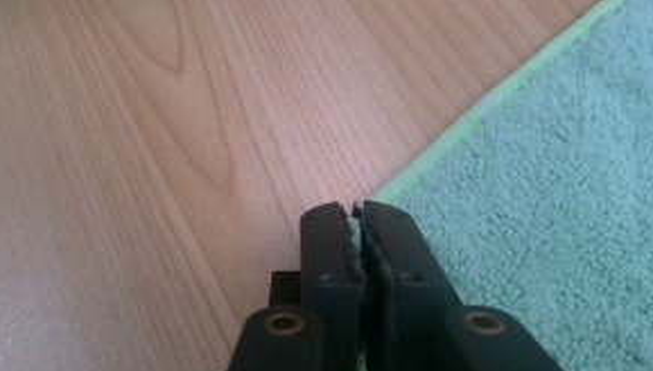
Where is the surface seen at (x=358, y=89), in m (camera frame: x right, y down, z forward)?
(0.009, -0.027, 0.141)

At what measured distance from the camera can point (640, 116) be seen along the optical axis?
14.3 cm

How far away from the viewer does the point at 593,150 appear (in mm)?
138

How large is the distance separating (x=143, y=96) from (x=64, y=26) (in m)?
0.036

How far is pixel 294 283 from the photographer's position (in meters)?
0.086

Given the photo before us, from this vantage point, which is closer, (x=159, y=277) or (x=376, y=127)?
(x=159, y=277)

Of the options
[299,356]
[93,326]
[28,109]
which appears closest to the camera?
[299,356]

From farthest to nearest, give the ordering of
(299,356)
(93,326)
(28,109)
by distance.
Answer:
(28,109) > (93,326) > (299,356)

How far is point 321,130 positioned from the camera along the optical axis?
0.442 feet

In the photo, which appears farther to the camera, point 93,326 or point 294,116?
point 294,116

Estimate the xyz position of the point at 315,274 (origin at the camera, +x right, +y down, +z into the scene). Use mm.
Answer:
(-2, 14, 77)

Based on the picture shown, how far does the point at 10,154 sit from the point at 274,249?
7.5 cm

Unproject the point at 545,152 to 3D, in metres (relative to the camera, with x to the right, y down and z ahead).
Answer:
(0.059, -0.009, 0.136)

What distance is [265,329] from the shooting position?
0.224 feet

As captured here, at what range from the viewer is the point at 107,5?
148mm

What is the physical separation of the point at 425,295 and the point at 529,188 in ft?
0.232

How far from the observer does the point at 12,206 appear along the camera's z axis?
0.121 meters

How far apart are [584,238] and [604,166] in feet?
0.075

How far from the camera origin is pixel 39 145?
128 millimetres

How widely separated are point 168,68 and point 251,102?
0.027 m

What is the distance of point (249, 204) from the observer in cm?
12.5

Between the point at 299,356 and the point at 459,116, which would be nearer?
the point at 299,356

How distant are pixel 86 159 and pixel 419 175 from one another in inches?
3.44
